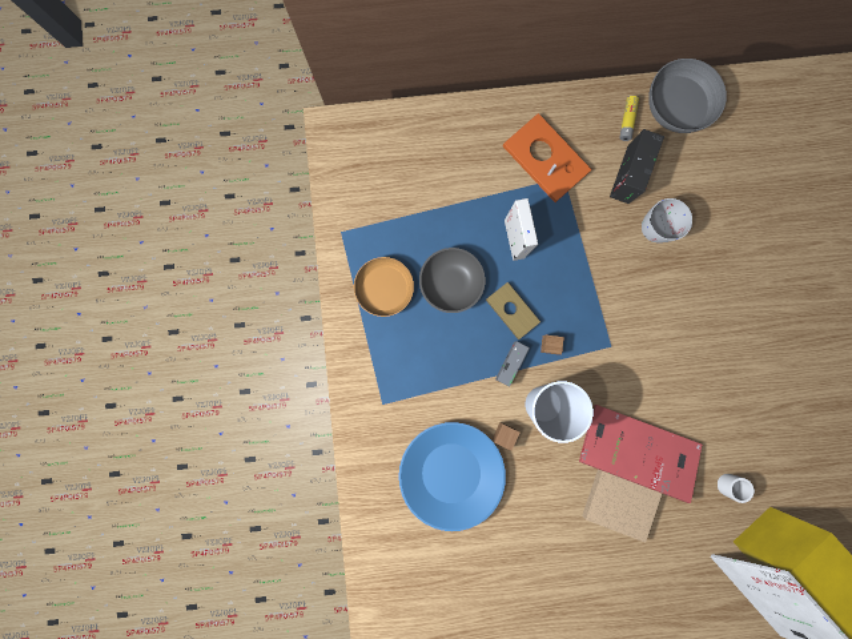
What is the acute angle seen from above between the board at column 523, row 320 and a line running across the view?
about 51 deg
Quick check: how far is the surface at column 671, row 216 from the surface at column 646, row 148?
about 115 mm
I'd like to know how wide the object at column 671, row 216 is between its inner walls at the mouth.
about 59 mm
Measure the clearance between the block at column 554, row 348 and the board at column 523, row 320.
about 19 mm
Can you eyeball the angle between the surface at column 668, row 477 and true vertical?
about 78 deg
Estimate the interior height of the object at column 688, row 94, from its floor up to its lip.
about 27 mm
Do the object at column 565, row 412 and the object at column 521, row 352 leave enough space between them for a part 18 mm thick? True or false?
true
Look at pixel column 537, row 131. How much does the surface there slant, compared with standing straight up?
about 88 deg
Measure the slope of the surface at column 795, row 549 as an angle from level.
about 90 deg
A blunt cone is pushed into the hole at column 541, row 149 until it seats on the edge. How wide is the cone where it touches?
about 36 mm
